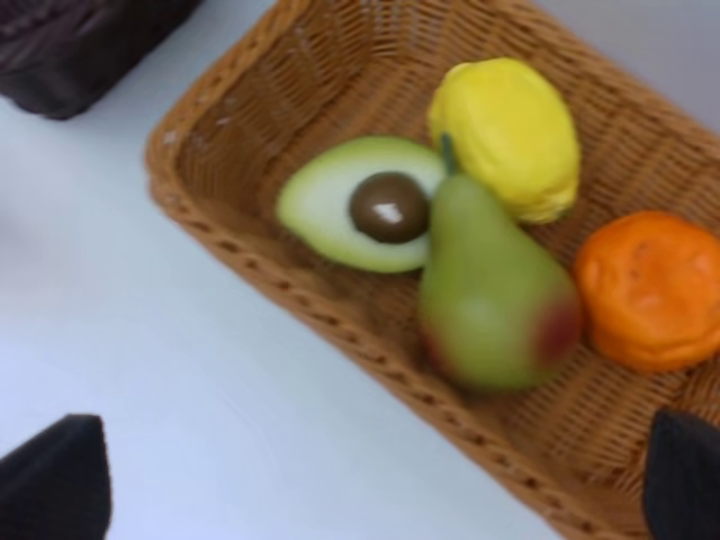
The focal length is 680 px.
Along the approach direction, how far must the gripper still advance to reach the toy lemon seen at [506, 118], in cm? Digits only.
21.0

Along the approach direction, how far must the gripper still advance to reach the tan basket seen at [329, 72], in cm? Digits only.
27.3

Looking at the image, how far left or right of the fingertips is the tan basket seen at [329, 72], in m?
left 0.020

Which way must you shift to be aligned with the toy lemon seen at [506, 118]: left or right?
right

